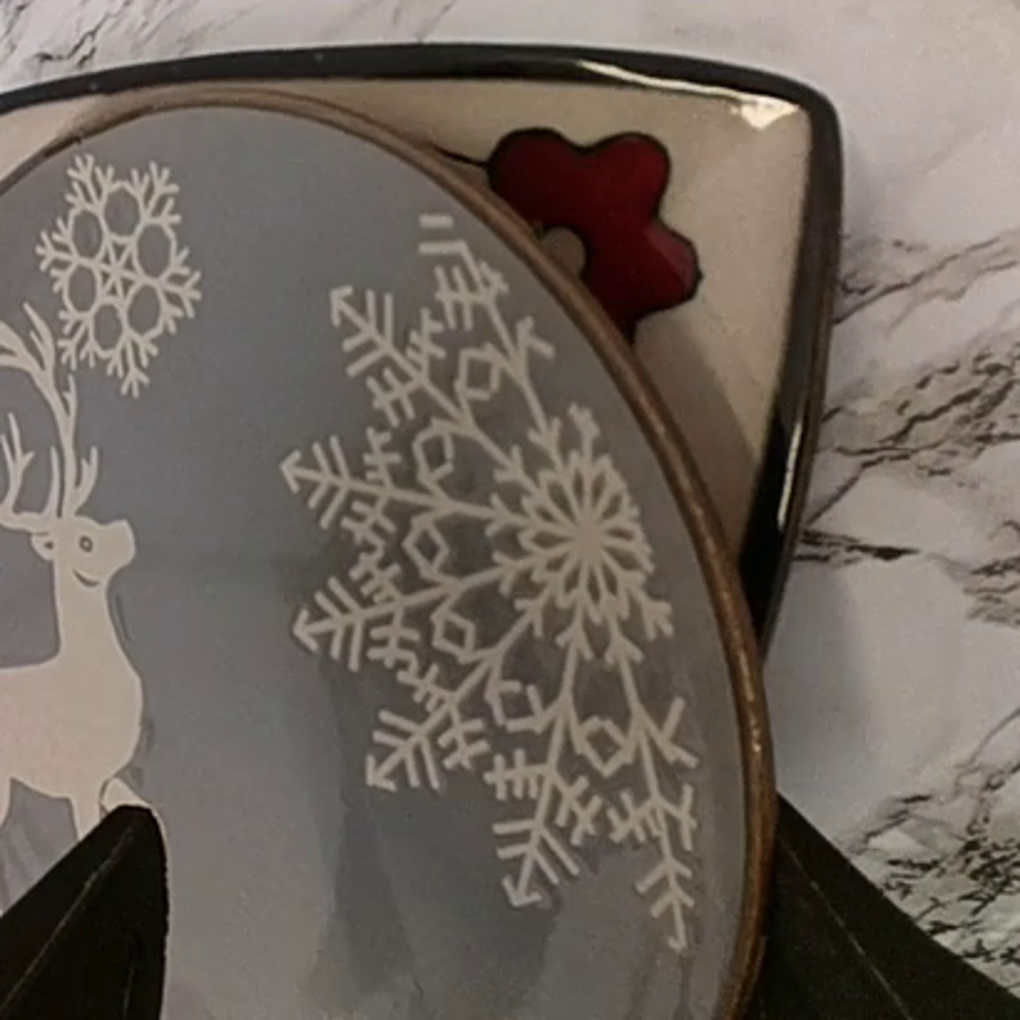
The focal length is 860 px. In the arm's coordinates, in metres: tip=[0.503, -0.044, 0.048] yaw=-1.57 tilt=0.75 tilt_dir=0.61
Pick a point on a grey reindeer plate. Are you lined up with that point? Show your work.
Grey reindeer plate: at (279, 521)
Going straight down, the gripper lands at: (466, 827)
Gap right in the image ≈ -0.031 m
Gap up in the image ≈ 0.041 m
Image right, in the arm's axes = (cos(yaw), sin(yaw)) = (cos(-1.57), sin(-1.57)) = (0.001, -1.000)
Image up, in the arm's axes = (-sin(yaw), cos(yaw)) = (1.000, 0.001)
Move = gap right * image right + gap up * image up = -0.031 * (0.001, -1.000) + 0.041 * (1.000, 0.001) = (0.041, 0.031) m
Goal = tip + move = (0.503, -0.044) + (0.041, 0.031) = (0.544, -0.013) m
Length of the move = sqrt(0.041^2 + 0.031^2) = 0.051 m
Lined up (within 0.02 m)? 0.051 >= 0.02, so no
